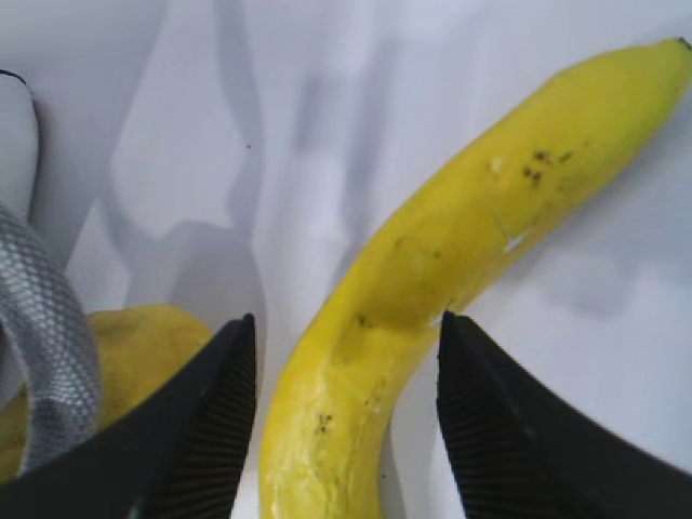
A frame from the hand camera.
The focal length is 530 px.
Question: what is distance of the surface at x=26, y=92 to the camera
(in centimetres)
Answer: 27.1

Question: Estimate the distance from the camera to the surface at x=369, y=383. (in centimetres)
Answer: 14.1

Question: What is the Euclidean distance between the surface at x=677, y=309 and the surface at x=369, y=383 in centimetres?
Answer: 8.7

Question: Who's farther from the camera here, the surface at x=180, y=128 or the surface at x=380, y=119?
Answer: surface at x=180, y=128

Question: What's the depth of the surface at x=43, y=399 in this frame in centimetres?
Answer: 12.6

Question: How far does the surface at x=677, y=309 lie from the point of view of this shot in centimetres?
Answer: 14.7

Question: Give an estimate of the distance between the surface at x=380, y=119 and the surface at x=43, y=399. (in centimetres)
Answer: 13.3

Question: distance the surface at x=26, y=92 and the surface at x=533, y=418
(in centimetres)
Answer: 28.9

